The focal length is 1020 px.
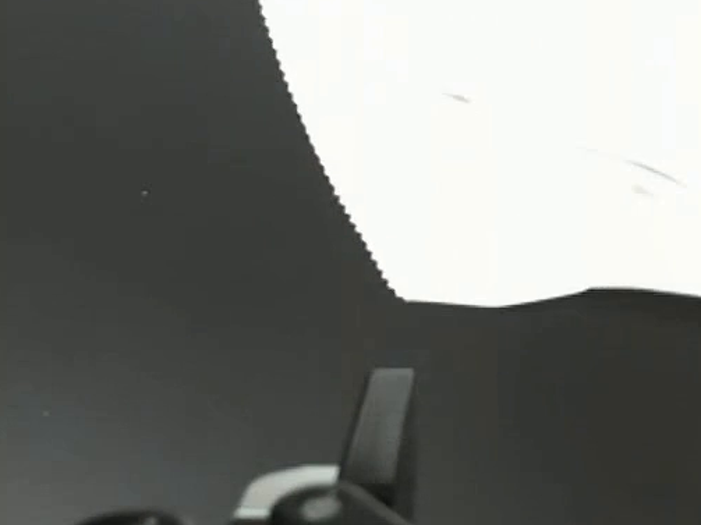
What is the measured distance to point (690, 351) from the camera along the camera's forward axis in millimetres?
285

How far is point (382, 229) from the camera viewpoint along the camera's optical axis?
314mm

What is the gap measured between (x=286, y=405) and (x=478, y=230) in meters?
0.09

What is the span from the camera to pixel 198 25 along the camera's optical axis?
1.057ft

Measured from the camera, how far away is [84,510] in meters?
0.39

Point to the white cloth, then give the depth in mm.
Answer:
(526, 73), 285 mm

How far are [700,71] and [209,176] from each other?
15.5cm

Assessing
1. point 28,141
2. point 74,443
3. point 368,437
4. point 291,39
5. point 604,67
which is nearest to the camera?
point 368,437

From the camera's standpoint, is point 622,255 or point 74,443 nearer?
point 622,255

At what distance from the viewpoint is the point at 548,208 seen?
29.1 cm

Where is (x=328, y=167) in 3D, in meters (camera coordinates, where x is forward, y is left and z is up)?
(0.316, 0.006, 0.029)

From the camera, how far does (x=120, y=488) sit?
0.38 meters

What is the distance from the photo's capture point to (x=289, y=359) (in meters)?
0.34

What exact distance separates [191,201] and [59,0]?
74 mm

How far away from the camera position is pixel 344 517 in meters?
0.11

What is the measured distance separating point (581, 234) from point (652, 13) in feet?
0.21

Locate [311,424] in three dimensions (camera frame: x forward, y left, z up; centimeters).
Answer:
(34.3, 1.2, -5.4)

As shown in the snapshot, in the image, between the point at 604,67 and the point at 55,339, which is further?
the point at 55,339
